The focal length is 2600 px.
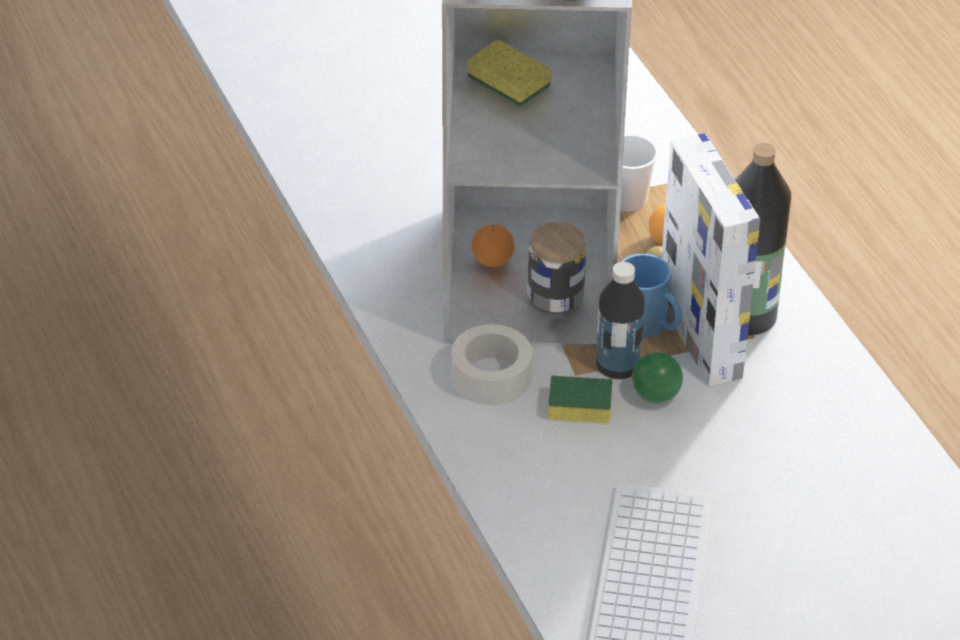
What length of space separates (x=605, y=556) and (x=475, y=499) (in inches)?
8.09

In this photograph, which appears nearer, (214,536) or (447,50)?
(447,50)

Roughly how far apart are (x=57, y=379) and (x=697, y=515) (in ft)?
4.846

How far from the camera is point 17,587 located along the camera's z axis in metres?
4.177

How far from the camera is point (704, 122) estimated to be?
16.525 ft

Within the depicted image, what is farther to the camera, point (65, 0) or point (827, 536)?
point (65, 0)

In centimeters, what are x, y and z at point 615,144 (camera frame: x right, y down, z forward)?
(18.6, -24.1, 357.2)

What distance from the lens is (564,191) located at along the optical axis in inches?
153.73

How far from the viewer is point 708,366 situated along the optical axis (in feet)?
11.962

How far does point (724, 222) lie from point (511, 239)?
1.461 ft

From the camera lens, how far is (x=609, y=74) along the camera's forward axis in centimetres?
368.4

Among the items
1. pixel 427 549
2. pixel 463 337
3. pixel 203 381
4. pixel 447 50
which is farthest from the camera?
pixel 203 381

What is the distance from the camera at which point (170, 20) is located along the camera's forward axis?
5.261 m

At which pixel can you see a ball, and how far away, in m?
(657, 377), 3.591 m

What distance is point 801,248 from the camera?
15.668ft

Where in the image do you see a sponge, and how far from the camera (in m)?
(580,399), 3.598 m

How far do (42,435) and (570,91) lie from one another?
1.271 metres

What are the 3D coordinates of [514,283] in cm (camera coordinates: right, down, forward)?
(5.1, -5.3, 380.7)

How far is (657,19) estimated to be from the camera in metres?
5.273
